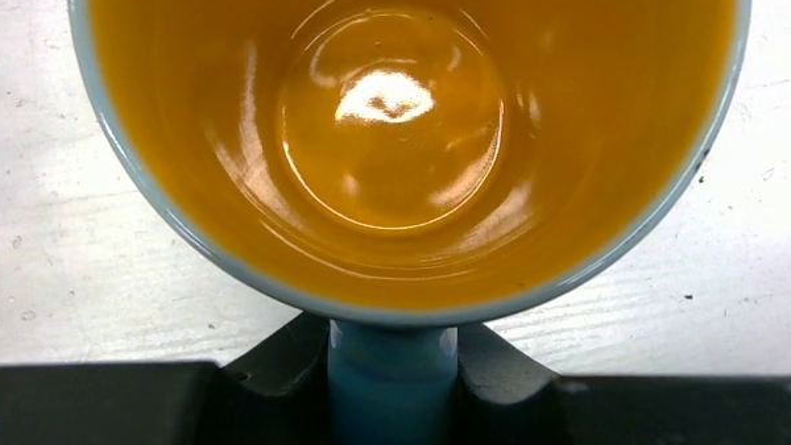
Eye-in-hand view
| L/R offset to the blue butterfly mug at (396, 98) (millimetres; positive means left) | -2 |
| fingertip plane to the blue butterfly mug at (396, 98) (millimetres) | 31 |
